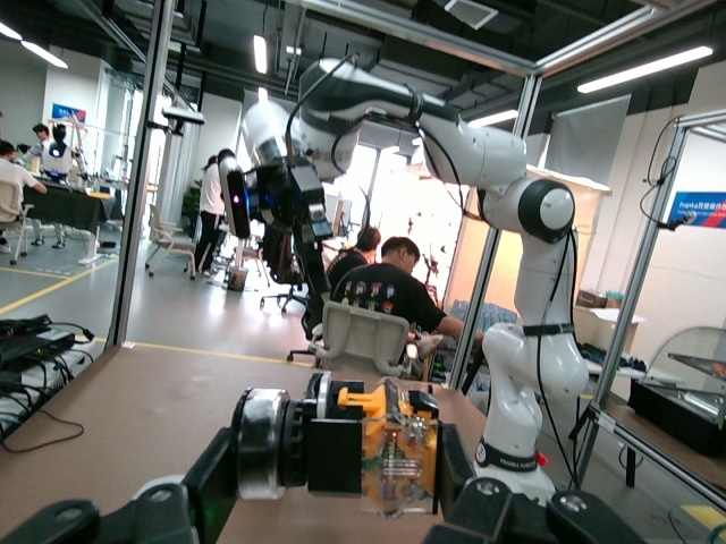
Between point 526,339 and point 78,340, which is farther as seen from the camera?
point 78,340

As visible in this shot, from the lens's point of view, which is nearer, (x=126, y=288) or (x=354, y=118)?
(x=354, y=118)

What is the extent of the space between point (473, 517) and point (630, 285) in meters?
2.00

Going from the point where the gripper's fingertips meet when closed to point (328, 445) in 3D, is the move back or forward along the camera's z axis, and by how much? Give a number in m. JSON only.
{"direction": "back", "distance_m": 0.027}

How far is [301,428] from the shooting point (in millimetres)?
141

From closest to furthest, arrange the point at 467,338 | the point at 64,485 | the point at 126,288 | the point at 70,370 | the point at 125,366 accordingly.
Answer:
the point at 64,485 → the point at 70,370 → the point at 125,366 → the point at 126,288 → the point at 467,338

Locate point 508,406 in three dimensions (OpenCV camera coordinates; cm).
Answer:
(29.8, 27.2, 92.0)

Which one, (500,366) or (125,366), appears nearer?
(500,366)

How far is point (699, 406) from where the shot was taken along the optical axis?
1687 mm

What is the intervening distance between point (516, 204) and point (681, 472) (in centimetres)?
123.2

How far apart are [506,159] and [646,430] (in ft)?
4.74

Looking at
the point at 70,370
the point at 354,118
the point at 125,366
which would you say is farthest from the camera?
the point at 125,366

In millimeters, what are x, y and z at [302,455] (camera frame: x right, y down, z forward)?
(-20, 57, 139)

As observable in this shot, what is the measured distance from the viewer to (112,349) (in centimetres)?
133.9

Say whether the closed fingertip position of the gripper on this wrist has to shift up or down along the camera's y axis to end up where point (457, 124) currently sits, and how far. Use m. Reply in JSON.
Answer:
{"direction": "up", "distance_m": 0.313}

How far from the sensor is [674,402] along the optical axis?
168.6 centimetres

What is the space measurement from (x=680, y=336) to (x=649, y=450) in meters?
0.52

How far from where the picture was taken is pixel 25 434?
0.87m

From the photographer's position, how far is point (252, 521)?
30.56 inches

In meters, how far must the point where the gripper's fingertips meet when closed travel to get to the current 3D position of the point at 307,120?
0.58

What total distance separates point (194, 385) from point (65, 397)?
0.999ft

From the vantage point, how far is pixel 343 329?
7.188ft

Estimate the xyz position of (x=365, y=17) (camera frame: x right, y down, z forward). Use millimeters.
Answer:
(-2, -845, 1421)

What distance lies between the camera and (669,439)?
161.7 centimetres

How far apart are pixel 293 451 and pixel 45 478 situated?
0.89m

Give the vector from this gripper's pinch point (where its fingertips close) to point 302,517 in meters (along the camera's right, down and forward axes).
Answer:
(-0.110, 0.387, 0.651)

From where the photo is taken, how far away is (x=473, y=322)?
1594mm
